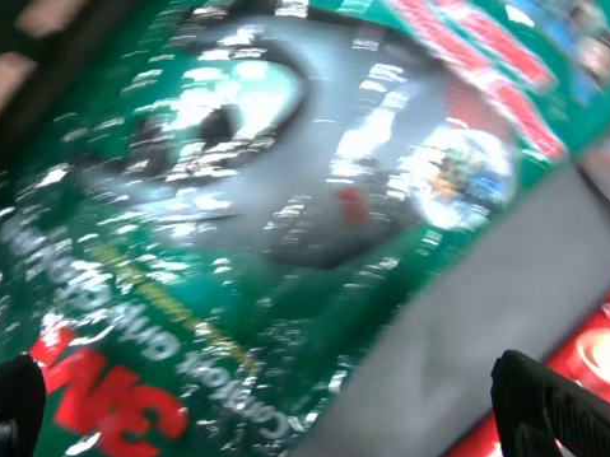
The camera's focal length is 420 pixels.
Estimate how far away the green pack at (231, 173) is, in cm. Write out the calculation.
Physical size: about 11.8 cm
Edges: (105, 48), (383, 322)
Size in pixels = sqrt((383 - 105)^2 + (322 - 48)^2) = 390 px
Distance from the camera = focal length * physical size / size in pixels = 420 * 11.8 / 390 = 12.7 cm
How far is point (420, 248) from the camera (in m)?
0.131
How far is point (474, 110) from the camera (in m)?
0.125
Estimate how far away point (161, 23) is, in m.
0.117
